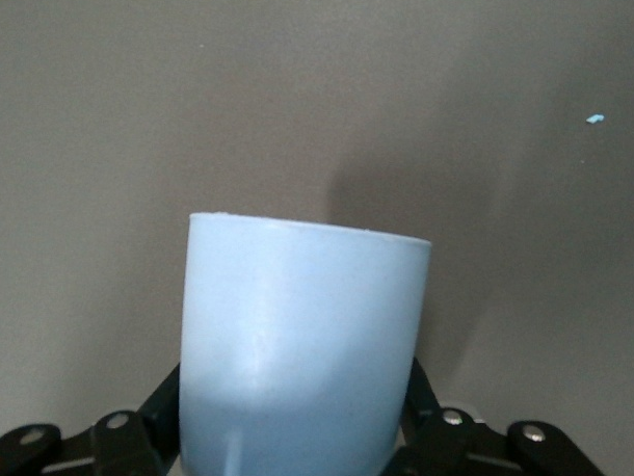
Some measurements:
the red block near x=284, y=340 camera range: not found
